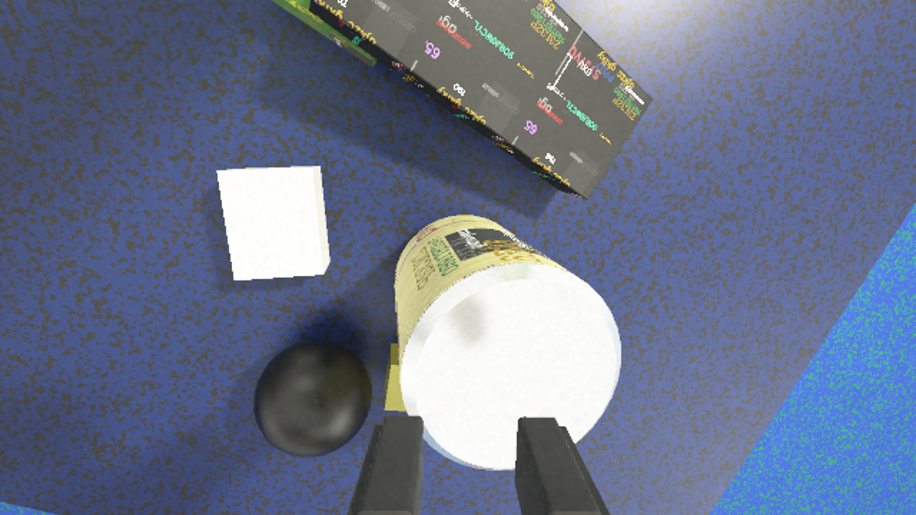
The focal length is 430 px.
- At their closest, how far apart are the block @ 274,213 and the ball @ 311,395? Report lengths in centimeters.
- 3.4 cm.
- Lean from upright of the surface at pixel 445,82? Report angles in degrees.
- 78°.
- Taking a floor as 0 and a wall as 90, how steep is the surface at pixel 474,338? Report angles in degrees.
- 0°.
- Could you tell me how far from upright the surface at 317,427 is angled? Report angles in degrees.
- 80°.
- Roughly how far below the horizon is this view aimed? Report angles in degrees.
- 73°.
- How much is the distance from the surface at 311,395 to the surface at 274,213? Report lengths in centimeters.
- 8.2 cm.
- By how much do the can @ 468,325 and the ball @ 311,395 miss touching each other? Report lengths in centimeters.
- 2.7 cm.
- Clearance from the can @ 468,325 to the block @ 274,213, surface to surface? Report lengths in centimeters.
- 3.4 cm.
